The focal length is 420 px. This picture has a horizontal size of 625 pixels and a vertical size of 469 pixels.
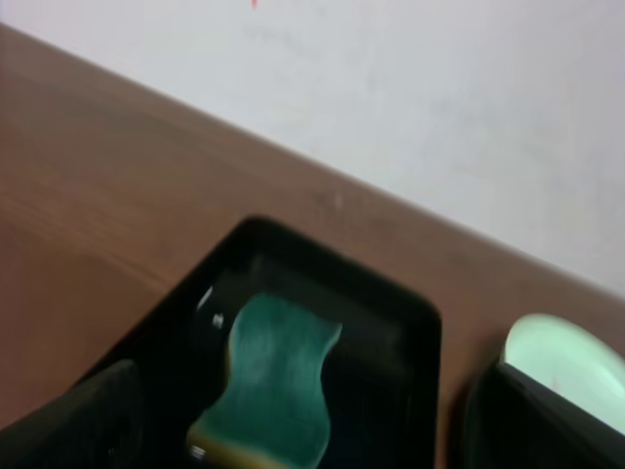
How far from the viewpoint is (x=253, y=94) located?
1.914 feet

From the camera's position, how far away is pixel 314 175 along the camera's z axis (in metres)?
0.583

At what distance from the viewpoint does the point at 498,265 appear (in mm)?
574

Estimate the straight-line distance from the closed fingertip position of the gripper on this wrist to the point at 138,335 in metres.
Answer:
0.179

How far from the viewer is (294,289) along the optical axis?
1.220 feet

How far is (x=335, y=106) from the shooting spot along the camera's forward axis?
571 millimetres

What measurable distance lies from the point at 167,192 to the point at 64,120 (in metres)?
0.154

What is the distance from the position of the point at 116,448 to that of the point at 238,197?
1.285ft

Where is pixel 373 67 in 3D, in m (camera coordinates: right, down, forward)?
(0.077, -0.214, 0.539)

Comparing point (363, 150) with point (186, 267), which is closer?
point (186, 267)

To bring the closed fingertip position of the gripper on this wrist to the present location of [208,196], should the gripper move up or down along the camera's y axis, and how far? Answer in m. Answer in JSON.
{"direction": "up", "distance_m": 0.074}

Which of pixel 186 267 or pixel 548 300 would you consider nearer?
pixel 186 267

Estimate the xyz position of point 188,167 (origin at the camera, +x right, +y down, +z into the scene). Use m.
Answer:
(-0.140, -0.075, 0.476)

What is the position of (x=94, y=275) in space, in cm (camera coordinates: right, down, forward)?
(-15.9, 3.0, 30.7)

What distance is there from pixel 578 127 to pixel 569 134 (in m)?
0.013

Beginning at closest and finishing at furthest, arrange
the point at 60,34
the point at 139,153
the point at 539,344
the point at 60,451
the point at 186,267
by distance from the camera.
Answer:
the point at 60,451 → the point at 186,267 → the point at 539,344 → the point at 139,153 → the point at 60,34

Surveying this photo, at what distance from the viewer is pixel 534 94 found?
0.522m

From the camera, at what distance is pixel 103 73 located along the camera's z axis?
592 millimetres

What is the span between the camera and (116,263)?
323 millimetres

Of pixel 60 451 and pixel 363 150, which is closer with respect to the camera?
pixel 60 451

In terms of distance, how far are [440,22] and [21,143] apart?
0.472 m

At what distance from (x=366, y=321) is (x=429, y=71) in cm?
33.7

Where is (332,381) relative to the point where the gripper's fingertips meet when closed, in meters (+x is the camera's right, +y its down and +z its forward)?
(0.015, 0.073, 0.213)

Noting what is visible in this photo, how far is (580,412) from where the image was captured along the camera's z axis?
0.228ft

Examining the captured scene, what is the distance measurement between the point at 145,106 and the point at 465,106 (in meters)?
0.419

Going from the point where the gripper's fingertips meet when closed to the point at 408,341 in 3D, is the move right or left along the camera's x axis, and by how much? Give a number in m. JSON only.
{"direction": "right", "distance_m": 0.083}

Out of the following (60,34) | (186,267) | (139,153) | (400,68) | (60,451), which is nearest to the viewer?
(60,451)
